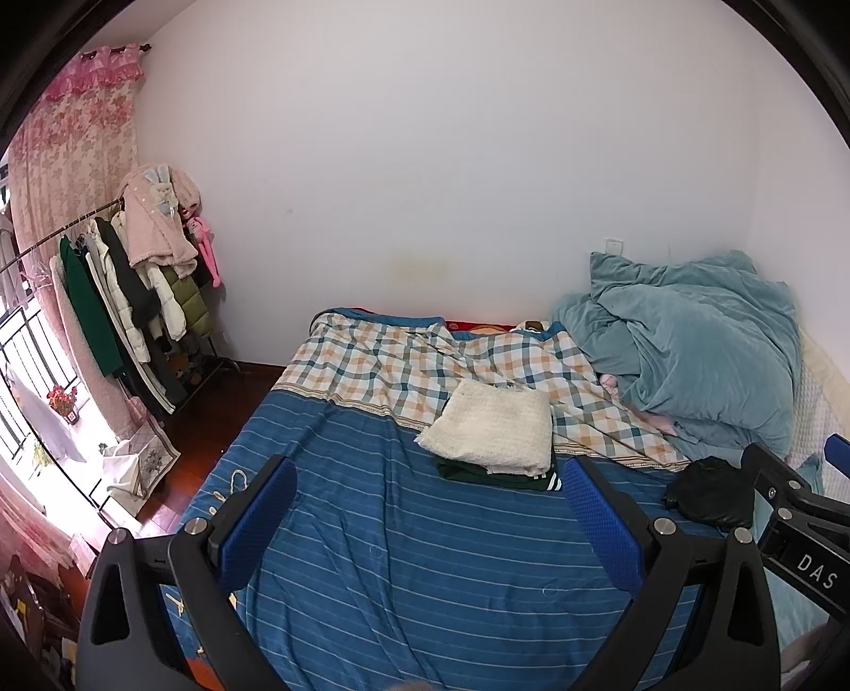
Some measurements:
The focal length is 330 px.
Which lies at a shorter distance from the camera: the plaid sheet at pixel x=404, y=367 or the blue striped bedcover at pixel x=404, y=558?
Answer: the blue striped bedcover
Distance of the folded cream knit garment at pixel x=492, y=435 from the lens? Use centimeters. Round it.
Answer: 80 centimeters
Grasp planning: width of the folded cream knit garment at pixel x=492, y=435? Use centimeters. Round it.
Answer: 31 centimeters
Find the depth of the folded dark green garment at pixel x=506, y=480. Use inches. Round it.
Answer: 31 inches
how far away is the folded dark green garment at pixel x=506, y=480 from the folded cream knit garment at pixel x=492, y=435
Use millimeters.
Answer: 127 millimeters
